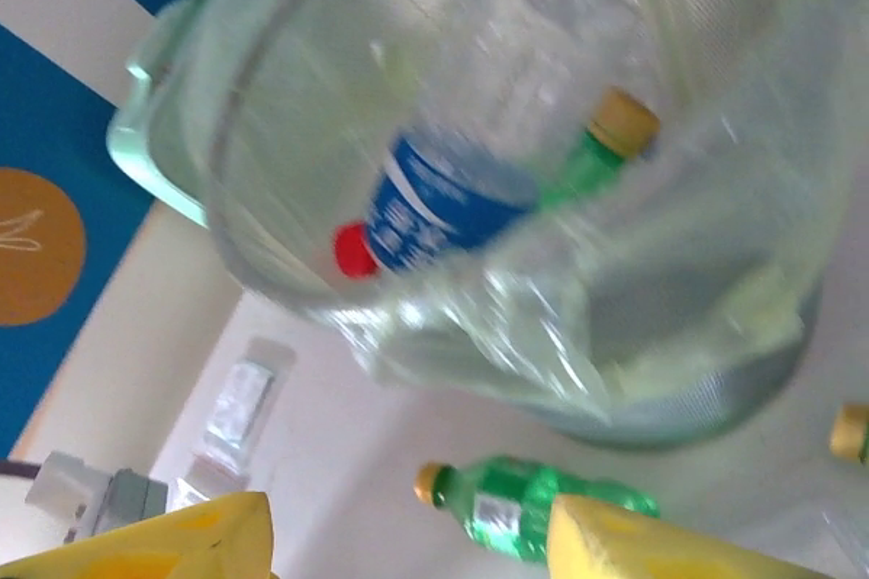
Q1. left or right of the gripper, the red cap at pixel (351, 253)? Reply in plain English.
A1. Compared with the jaws, the red cap at pixel (351, 253) is off to the left.

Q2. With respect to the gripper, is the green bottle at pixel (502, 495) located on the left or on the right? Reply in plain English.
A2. Compared with the jaws, the green bottle at pixel (502, 495) is off to the right.

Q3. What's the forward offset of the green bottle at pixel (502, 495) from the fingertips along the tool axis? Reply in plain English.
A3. Depth-wise, along the approach, the green bottle at pixel (502, 495) lies in front of the fingers by 0.196 metres.

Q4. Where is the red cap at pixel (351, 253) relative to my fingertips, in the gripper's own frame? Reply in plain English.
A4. Using the gripper's own axes, the move from the fingertips to the red cap at pixel (351, 253) is 0.029 metres to the left, 0.030 metres down and 0.208 metres forward.

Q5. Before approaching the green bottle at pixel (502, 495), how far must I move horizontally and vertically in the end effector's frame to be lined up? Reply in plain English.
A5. Aligning the claw with the green bottle at pixel (502, 495) in the gripper's frame takes 0.059 metres to the right and 0.184 metres down.

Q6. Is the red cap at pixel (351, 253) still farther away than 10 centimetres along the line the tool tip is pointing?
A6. yes

